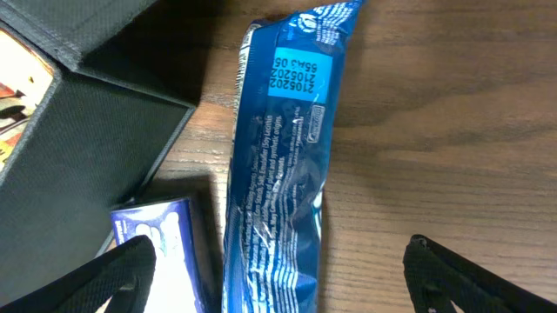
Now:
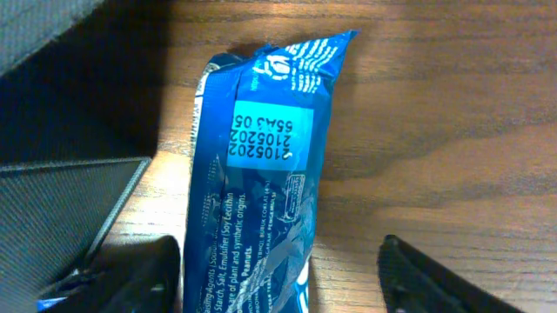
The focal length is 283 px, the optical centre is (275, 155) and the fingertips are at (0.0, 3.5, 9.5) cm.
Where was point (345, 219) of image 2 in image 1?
[353, 159]
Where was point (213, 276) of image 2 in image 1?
[255, 178]
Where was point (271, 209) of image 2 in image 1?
[299, 129]
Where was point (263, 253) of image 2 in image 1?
[292, 163]
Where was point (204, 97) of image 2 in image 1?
[251, 46]
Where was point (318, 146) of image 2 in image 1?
[334, 87]
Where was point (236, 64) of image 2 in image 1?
[275, 22]
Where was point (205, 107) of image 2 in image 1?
[253, 51]
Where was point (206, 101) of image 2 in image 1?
[254, 47]
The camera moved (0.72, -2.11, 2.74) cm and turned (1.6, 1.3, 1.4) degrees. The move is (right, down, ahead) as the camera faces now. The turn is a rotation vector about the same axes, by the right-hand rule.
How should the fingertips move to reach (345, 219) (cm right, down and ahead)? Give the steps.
Same point in image 1: (353, 159)
Lens distortion: small
Without the rotation = (353, 159) rotated by (-1.6, -1.3, -1.4) degrees = (346, 165)
Parallax in y = 165 - 219 = -54 px
Pixels from centre = 165 - 155 = 10 px
Depth = (focal length * move down - pixels from centre * move ahead) / parallax = (283 * (-2.11) - 10 * 2.74) / (-54) = (-597.13 - 27.4) / (-54) = -624.53 / (-54) = 11.6 cm
Right of the camera = (x - centre x) * depth / focal length = (345 - 275) * 11.6 / 283 = 2.9 cm
Down from the camera = (y - centre y) * depth / focal length = (219 - 155) * 11.6 / 283 = 2.6 cm
From the fingertips = (right, down, depth) - fingertips = (2.9, 2.6, 11.6) - (0.0, 3.5, 9.5) = (2.9, -0.9, 2.1) cm
Between the fingers? no
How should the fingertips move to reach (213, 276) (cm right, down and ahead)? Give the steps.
Same point in image 1: (255, 178)
Lens distortion: small
Without the rotation = (255, 178) rotated by (-1.6, -1.3, -1.4) degrees = (249, 187)
Parallax in y = 187 - 276 = -89 px
Pixels from centre = 187 - 155 = 32 px
Depth = (focal length * move down - pixels from centre * move ahead) / parallax = (283 * (-2.11) - 32 * 2.74) / (-89) = (-597.13 - 87.68) / (-89) = -684.81 / (-89) = 7.7 cm
Right of the camera = (x - centre x) * depth / focal length = (213 - 275) * 7.7 / 283 = -1.7 cm
Down from the camera = (y - centre y) * depth / focal length = (276 - 155) * 7.7 / 283 = 3.3 cm
From the fingertips = (right, down, depth) - fingertips = (-1.7, 3.3, 7.7) - (0.0, 3.5, 9.5) = (-1.7, -0.2, -1.8) cm
Between the fingers? yes
